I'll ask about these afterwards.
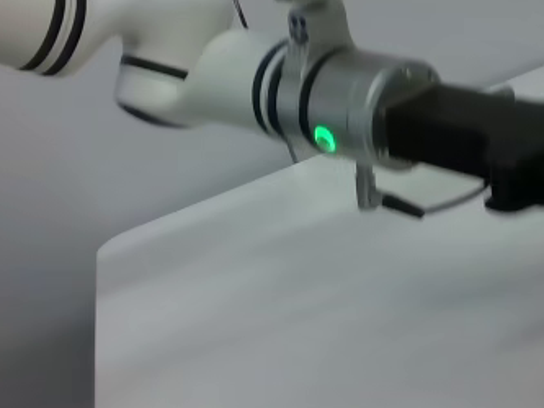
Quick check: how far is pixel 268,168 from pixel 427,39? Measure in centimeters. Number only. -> 19.2
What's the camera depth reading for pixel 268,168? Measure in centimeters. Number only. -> 93.1
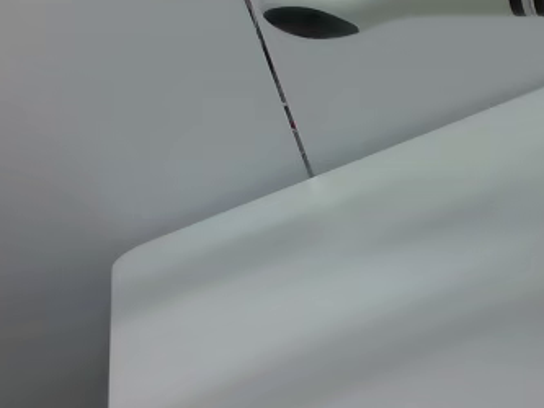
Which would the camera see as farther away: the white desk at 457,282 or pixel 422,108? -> pixel 422,108
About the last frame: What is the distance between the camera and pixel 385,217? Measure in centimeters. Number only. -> 77.2
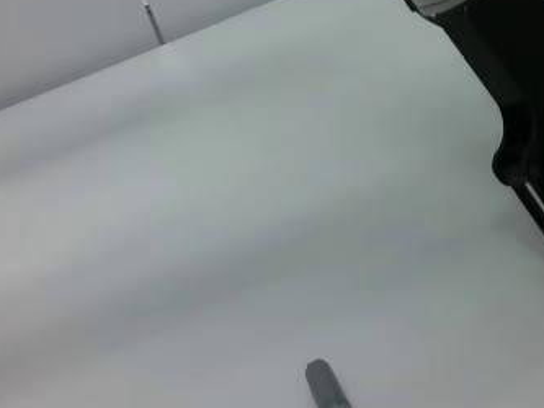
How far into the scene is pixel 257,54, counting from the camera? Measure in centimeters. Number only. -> 83.3
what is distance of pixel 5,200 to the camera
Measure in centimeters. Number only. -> 75.0
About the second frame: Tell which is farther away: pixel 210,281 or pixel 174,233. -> pixel 174,233
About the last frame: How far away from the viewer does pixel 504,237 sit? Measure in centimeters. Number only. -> 52.4
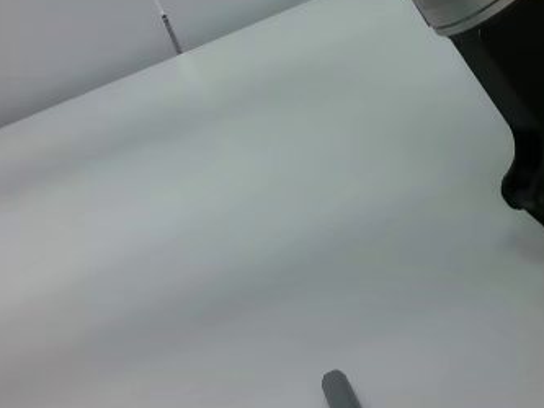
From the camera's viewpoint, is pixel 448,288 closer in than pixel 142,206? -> yes
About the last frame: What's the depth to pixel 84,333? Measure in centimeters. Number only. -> 58.8
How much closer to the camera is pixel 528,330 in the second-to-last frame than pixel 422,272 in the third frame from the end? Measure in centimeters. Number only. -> 20.7
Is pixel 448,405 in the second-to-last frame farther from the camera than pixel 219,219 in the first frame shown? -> no
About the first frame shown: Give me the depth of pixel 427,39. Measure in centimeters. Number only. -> 90.7
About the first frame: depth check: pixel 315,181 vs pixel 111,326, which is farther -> pixel 315,181
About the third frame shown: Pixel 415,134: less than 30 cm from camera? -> no
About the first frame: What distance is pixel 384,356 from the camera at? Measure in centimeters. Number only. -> 56.9
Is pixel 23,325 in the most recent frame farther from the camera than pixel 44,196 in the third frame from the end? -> no
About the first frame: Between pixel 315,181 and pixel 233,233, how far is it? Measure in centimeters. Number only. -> 9.3
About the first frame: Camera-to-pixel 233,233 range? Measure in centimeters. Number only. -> 81.4
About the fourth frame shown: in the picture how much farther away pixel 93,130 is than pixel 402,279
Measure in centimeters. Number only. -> 30.6
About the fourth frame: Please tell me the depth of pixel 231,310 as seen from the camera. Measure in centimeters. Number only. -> 55.7
